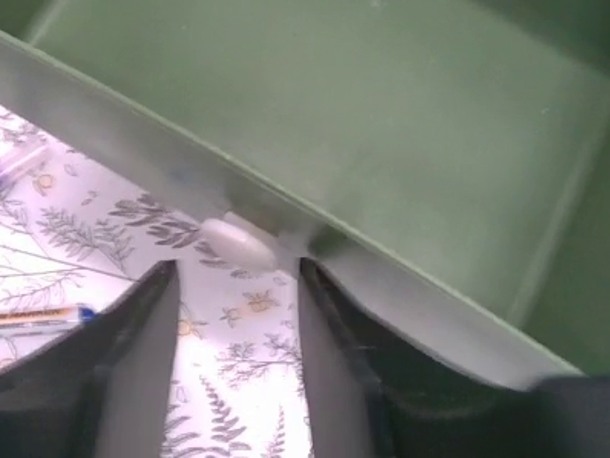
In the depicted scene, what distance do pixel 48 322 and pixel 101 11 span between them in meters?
0.16

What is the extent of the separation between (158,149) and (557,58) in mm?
150

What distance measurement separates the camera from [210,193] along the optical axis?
0.507 feet

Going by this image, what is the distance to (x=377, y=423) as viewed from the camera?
2.48 inches

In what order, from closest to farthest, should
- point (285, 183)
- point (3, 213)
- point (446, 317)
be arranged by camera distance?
1. point (446, 317)
2. point (285, 183)
3. point (3, 213)

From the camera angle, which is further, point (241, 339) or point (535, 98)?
point (241, 339)

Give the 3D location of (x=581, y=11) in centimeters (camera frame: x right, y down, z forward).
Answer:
(9.7, -7.7, 21.7)

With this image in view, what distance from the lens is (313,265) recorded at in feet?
0.46

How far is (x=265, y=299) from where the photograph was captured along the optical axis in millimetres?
326

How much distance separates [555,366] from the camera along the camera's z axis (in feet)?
0.42

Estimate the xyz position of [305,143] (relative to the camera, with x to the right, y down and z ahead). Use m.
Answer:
(0.000, -0.028, 0.198)

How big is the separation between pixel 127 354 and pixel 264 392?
0.24 meters

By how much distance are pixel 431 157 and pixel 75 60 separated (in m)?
0.12

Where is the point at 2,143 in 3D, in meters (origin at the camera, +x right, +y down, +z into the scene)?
(-0.164, -0.046, 0.308)

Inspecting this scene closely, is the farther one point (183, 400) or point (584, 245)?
point (183, 400)

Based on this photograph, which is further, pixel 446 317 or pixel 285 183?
pixel 285 183

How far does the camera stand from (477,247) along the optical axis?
20.5cm

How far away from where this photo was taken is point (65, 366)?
0.08 meters

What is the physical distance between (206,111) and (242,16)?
36mm

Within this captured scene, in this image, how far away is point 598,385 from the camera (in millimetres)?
36

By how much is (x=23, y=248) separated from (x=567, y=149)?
25.4cm

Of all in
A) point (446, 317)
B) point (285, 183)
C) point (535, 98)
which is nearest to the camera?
point (446, 317)

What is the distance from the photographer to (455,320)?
141 millimetres
